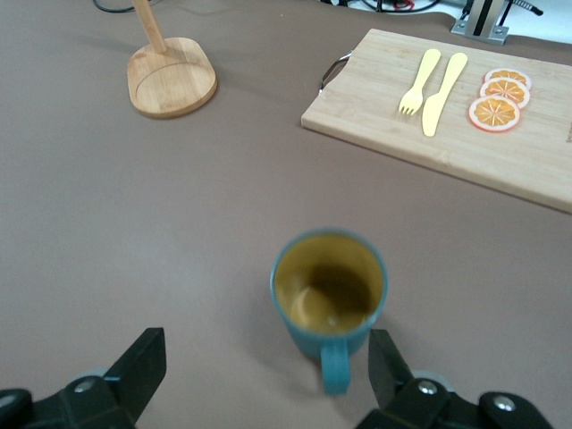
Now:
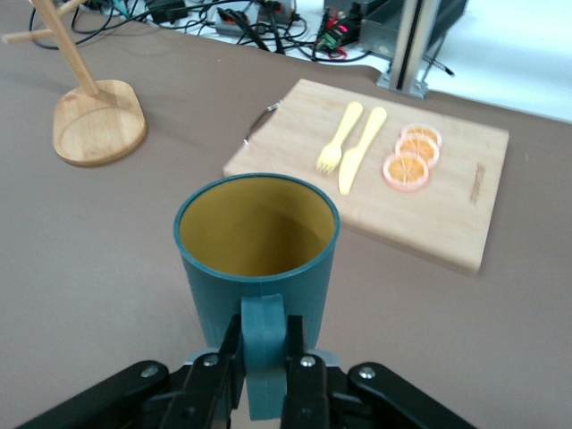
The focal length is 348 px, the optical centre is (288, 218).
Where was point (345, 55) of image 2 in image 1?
[412, 5]
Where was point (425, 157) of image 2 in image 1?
[515, 101]
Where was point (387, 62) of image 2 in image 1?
[459, 9]
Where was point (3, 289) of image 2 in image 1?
[101, 228]
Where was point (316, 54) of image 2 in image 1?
[382, 5]
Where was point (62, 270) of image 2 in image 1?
[153, 212]
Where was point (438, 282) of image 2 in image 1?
[536, 223]
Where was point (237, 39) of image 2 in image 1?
out of view
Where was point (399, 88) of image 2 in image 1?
[476, 35]
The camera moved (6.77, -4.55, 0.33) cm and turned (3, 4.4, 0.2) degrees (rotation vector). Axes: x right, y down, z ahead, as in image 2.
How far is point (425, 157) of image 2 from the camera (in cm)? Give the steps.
Match in image 1: (515, 101)
Lens distortion: small
With the camera's turn undone = (515, 101) rotated by (-3, -4.4, -0.2) degrees = (475, 125)
Parallax in x = 475 - 425 = 50 px
Pixels from centre = 475 - 288 = 187 px
Depth = (focal length × move right - pixels from centre × move ahead) / parallax = (348 × 6.77 - 187 × 0.33) / 50 = (2355.96 - 61.71) / 50 = 2294.25 / 50 = 45.9 cm
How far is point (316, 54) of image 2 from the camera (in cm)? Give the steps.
Match in image 1: (382, 5)
Lens distortion: small
With the camera's turn undone = (382, 5) rotated by (-3, -4.4, -0.2) degrees = (351, 32)
Parallax in x = 351 - 316 = 35 px
Pixels from centre = 351 - 288 = 63 px
Depth = (focal length × move right - pixels from centre × move ahead) / parallax = (348 × 6.77 - 63 × 0.33) / 35 = (2355.96 - 20.79) / 35 = 2335.17 / 35 = 66.7 cm
